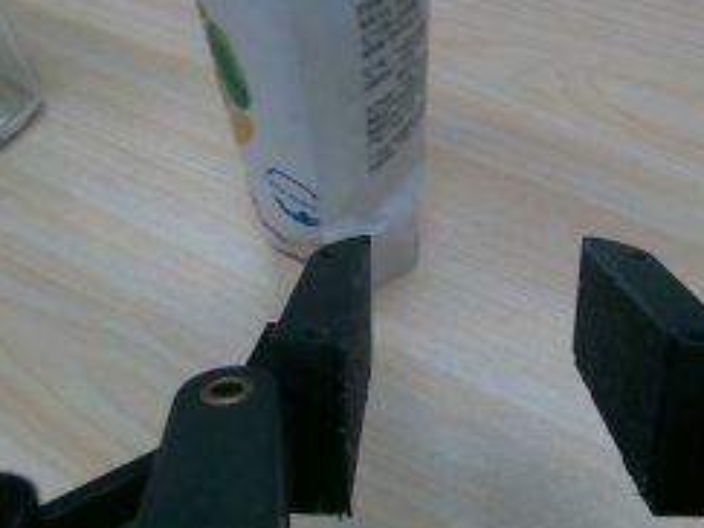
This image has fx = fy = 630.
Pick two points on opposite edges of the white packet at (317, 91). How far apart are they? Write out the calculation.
Actual size: about 4.6 cm
Endpoints: (221, 91), (424, 91)
Size in pixels = 424 - 221 = 203 px
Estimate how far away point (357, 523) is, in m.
0.144
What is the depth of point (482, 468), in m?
0.153
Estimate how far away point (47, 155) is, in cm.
21.6
